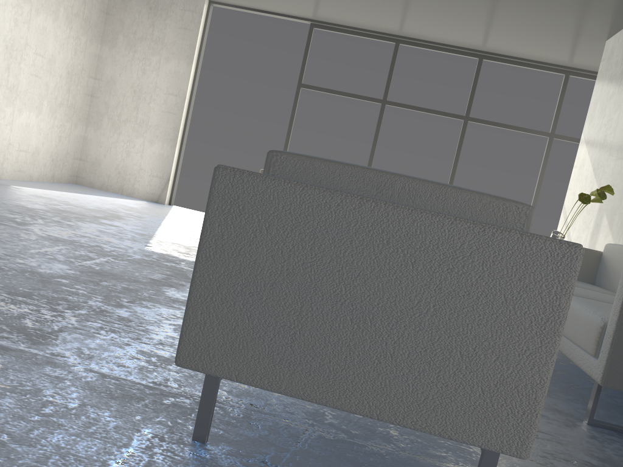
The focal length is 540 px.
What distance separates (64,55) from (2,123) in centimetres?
116

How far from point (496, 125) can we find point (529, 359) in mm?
5567

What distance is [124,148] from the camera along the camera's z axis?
657 centimetres

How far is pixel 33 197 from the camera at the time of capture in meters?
4.57

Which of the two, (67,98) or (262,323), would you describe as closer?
(262,323)

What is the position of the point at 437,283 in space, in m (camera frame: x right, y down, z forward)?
(0.25, 0.10, 1.06)

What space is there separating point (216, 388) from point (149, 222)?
370 cm

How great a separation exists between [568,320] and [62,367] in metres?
1.82

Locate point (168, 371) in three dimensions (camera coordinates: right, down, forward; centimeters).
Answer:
(-40, 39, 151)

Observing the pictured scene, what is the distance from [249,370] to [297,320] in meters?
0.15

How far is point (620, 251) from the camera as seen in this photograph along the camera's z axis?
3.19 m

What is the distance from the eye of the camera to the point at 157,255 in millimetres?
3191

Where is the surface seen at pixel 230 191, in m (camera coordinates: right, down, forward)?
(-0.17, -0.09, 1.11)

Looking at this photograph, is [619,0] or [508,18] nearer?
[619,0]

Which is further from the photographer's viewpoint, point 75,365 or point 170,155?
point 170,155

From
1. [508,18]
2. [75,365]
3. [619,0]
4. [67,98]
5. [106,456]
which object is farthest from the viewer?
[67,98]

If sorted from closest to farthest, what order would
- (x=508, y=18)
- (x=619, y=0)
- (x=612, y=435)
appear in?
(x=612, y=435)
(x=619, y=0)
(x=508, y=18)

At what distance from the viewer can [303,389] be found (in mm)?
1107

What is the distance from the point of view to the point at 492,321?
1051mm

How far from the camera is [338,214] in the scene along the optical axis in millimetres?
1079

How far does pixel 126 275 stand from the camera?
2.53 metres

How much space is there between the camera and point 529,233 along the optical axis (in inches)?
40.9

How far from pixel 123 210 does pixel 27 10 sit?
85.8 inches
